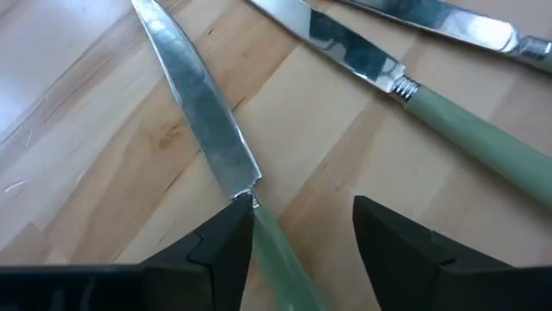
fingertip advance needed to reach the blade at x=203, y=113 = 2.8 centimetres.
the green handle at x=278, y=254 offset from gripper (L/R) = 1.0 centimetres left.
the blade at x=203, y=113 alignment move from the tool axis = 4.4 centimetres left, 3.1 centimetres up.
